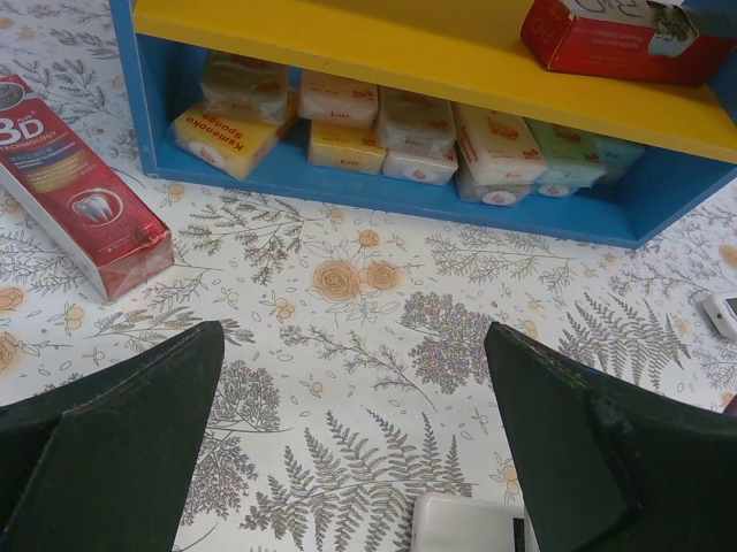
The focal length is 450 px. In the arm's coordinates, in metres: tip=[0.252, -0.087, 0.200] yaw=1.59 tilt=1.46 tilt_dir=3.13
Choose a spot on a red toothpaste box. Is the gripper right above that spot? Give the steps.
Red toothpaste box: at (106, 229)
Spot straight below the gripper: (277, 453)
Gap right in the image ≈ -0.135 m
Gap up in the image ≈ 0.126 m
Image right, in the arm's axes = (cos(yaw), sin(yaw)) = (cos(1.59), sin(1.59)) = (-0.019, 1.000)
Image up, in the arm's axes = (-sin(yaw), cos(yaw)) = (-1.000, -0.019)
Move = gap right * image right + gap up * image up = -0.135 * (-0.019, 1.000) + 0.126 * (-1.000, -0.019) = (-0.123, -0.137) m
Goal = tip + move = (0.252, -0.087) + (-0.123, -0.137) = (0.129, -0.224) m
Length of the move = sqrt((-0.123)^2 + (-0.137)^2) = 0.184 m
Lined up (within 0.02 m)? 0.184 >= 0.02, so no
